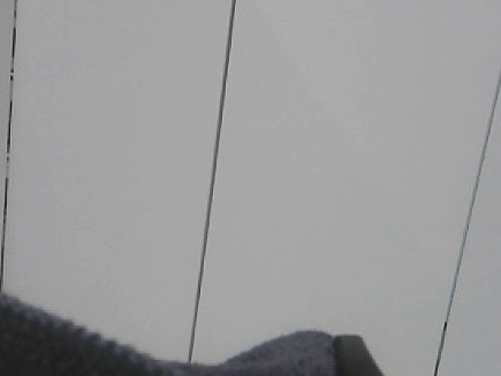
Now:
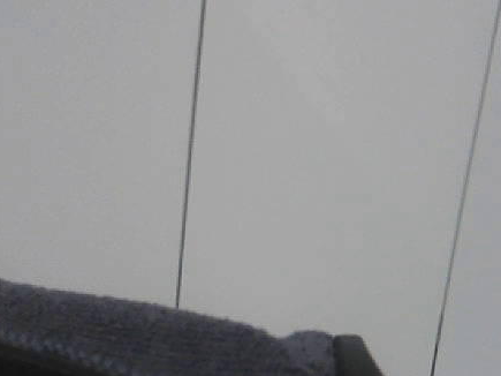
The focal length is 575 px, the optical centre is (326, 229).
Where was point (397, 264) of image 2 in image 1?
[404, 276]
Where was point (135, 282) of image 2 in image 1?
[158, 286]
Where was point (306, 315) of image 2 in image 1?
[318, 321]
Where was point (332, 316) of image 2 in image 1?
[342, 323]
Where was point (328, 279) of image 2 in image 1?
[340, 289]
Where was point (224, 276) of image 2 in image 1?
[242, 283]
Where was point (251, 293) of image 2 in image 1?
[267, 300]
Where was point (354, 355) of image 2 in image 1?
on the gripper
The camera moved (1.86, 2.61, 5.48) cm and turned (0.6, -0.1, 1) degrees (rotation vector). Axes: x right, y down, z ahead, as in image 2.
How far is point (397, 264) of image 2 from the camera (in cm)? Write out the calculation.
Match in image 1: (404, 276)
Lens distortion: small
Corrected for the turn = (404, 276) rotated by (-0.6, 0.1, -1) degrees = (406, 281)
Parallax in y = 281 − 264 = 17 px
Pixels from centre = 281 − 229 = 52 px
Depth = (focal length × move down − pixels from centre × move ahead) ÷ parallax = (575 × 2.61 − 52 × 5.48) ÷ 17 = (1500.75 − 284.96) ÷ 17 = 1215.79 ÷ 17 = 71.5 cm
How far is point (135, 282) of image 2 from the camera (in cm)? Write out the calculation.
Match in image 1: (158, 286)
Lens distortion: small
Corrected for the turn = (158, 286) rotated by (-0.6, 0.1, -1) degrees = (160, 295)
Parallax in x = 160 − 135 = 25 px
Pixels from centre = 160 − 326 = -166 px
Depth = (focal length × move right − pixels from centre × move ahead) ÷ parallax = (575 × 1.86 − (-166) × 5.48) ÷ 25 = (1069.5 − (-909.68)) ÷ 25 = 1979.18 ÷ 25 = 79.2 cm
